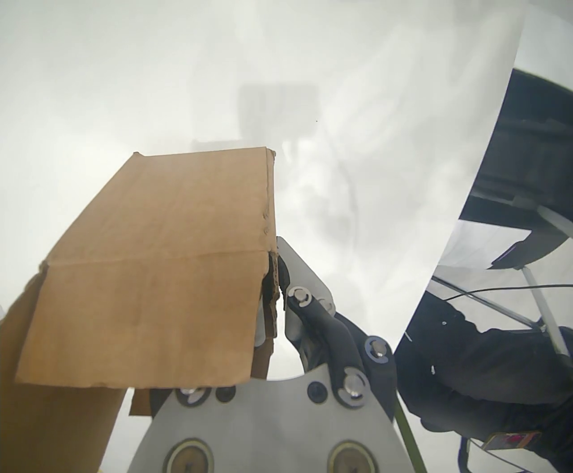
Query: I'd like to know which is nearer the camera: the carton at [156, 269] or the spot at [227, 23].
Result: The carton at [156, 269].
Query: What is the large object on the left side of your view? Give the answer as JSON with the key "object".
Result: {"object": "cardboard box"}
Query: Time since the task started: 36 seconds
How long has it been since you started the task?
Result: It has been 36 seconds since I started the task.
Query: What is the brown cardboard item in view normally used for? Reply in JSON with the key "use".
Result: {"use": "holding, storing or shipping things"}
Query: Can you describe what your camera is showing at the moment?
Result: A brown cardboard box with its flaps open is right by my gripper, over a plain white surface. My grey and black gripper linkage shows at the bottom. Beyond the edge of the surface on the right there are dark items and some thin metal bars.
